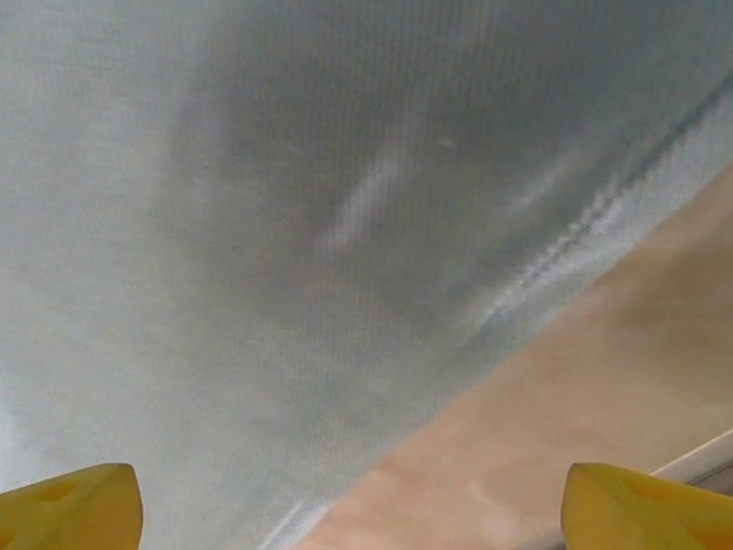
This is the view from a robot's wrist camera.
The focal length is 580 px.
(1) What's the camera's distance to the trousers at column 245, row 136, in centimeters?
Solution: I'd estimate 10.2 centimeters.
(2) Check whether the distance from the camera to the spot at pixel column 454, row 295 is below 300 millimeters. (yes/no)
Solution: Yes
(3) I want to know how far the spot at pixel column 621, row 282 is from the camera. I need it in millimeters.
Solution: 103 millimeters.
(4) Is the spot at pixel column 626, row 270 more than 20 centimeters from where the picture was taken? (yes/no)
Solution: No
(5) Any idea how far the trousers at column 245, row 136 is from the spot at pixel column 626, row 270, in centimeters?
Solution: Straight line: 7.1 centimeters.
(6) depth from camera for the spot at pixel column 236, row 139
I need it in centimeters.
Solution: It's about 10.3 centimeters away.
